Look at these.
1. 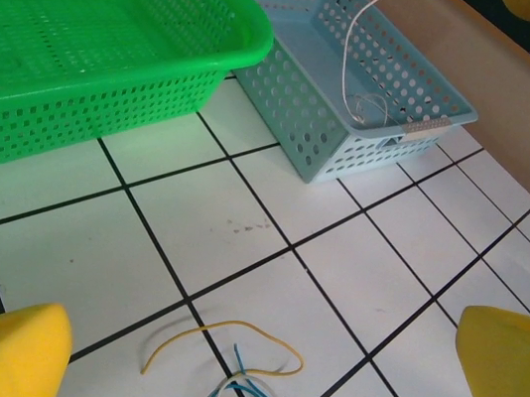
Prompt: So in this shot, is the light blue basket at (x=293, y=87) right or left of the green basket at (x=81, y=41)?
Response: Right.

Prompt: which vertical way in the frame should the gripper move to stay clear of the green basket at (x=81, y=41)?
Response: Down.

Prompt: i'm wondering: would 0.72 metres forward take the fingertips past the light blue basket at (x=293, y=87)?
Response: Yes.

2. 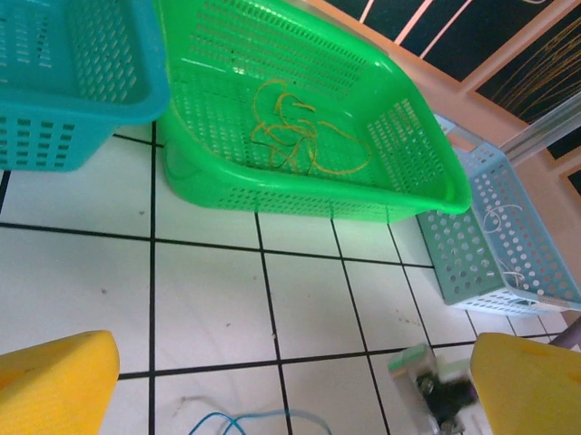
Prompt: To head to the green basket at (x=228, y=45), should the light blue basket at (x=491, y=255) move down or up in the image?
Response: Up.

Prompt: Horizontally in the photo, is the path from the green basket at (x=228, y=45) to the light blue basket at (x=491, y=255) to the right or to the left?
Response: Right.

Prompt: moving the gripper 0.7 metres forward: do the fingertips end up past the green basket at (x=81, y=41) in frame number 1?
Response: Yes.

